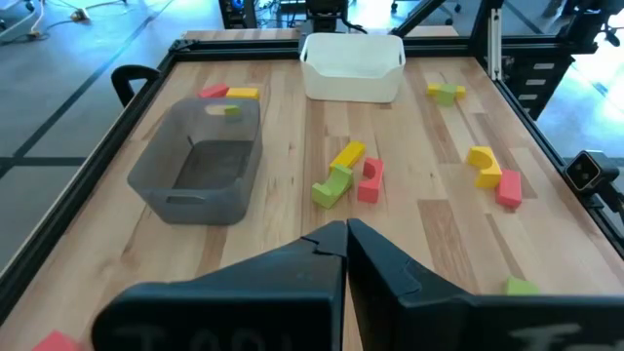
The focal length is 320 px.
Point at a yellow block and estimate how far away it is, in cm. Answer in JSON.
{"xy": [482, 159], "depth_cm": 48.1}
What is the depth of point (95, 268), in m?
0.38
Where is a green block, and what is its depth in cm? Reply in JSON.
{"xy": [328, 191], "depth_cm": 43.5}
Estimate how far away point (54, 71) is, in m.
2.32
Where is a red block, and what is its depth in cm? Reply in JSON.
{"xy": [508, 189], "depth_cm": 44.0}
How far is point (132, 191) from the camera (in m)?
0.47
